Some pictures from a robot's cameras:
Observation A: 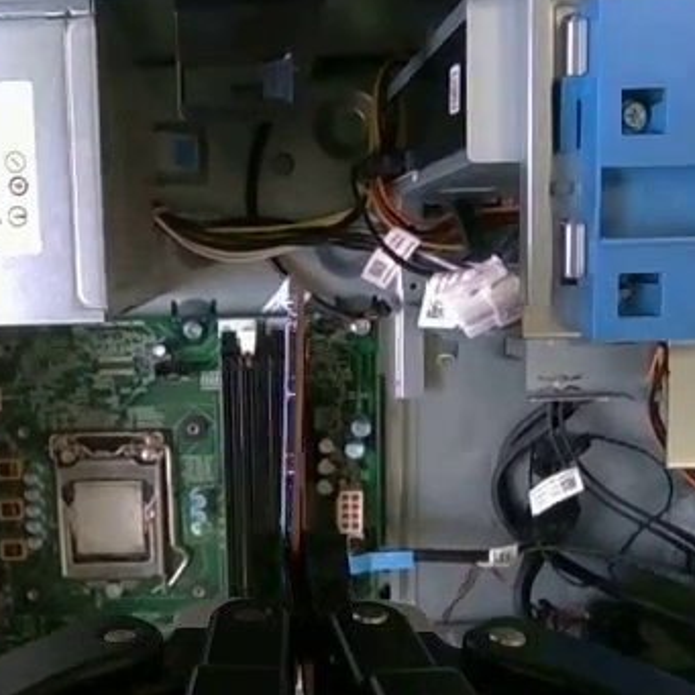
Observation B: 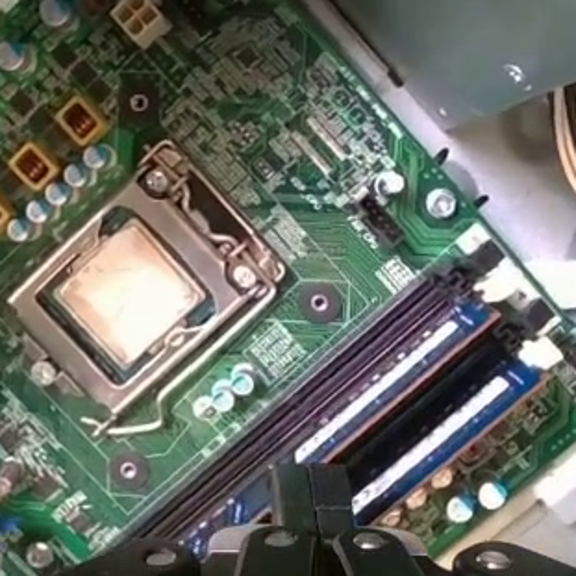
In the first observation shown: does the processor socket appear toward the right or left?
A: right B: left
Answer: B
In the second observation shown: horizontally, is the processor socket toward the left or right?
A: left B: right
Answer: A
